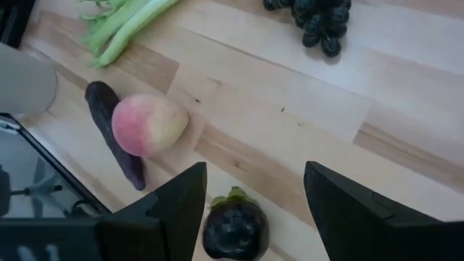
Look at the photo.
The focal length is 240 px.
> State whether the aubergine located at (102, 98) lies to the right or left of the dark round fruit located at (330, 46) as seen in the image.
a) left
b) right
a) left
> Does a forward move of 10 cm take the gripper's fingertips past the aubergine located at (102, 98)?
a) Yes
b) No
b) No
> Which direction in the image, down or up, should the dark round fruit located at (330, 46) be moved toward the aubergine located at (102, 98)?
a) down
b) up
a) down
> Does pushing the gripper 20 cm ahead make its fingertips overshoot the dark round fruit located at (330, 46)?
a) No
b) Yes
b) Yes
